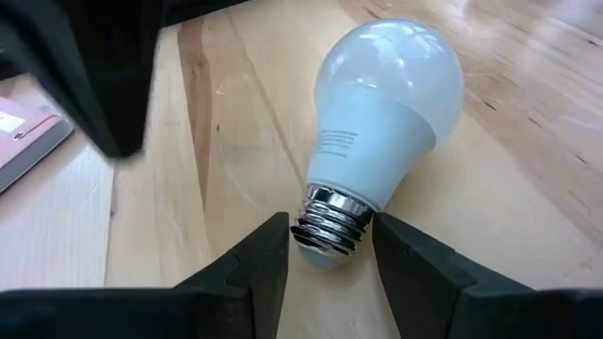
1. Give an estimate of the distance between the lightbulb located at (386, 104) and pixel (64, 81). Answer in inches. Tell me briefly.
Estimated: 4in.
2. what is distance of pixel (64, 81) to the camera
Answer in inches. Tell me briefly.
Depth: 4in.
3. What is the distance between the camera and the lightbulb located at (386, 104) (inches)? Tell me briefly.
The lightbulb located at (386, 104) sits about 4in away.
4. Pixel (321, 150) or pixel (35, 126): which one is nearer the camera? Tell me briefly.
Looks like pixel (321, 150).
